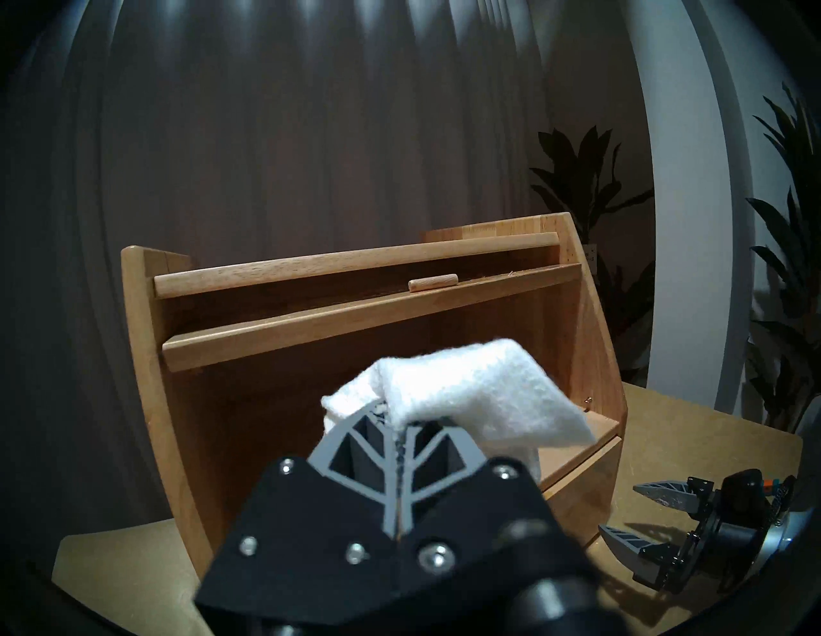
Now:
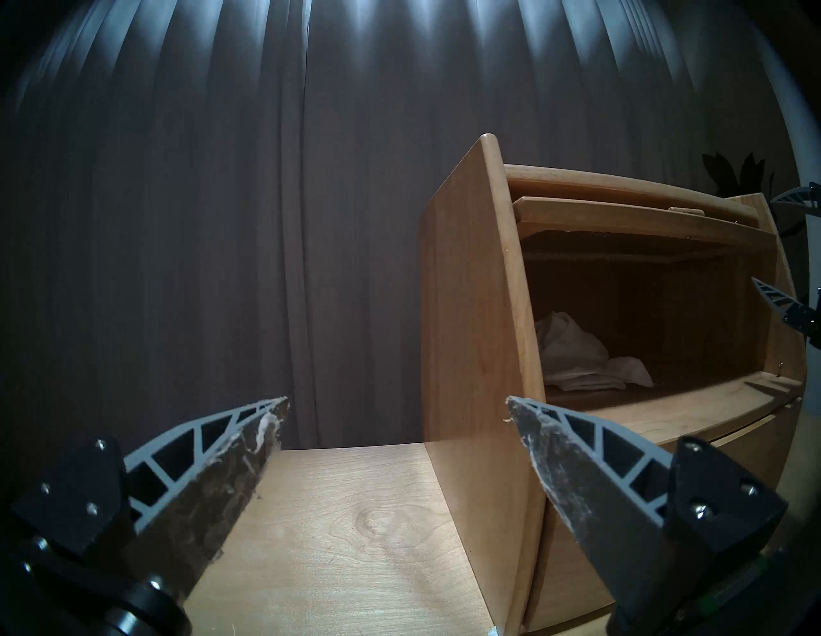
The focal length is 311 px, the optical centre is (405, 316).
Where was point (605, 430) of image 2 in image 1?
on the gripper
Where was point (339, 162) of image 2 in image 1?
[141, 171]
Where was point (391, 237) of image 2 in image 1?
[211, 249]
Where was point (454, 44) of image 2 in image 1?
[273, 23]
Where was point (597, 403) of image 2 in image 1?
hidden
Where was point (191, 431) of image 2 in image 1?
on the gripper
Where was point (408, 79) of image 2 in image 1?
[217, 66]
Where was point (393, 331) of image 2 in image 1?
hidden
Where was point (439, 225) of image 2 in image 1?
hidden
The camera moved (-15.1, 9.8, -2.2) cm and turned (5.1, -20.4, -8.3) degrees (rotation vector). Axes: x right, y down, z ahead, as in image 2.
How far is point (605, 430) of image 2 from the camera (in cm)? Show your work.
Match in image 1: it moves with the camera, so can't triangulate
Estimated depth ~ 7.4 cm
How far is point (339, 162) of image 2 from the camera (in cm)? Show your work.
Match in image 1: (141, 171)
Lens distortion: too large to triangulate
Estimated depth ~ 99.3 cm
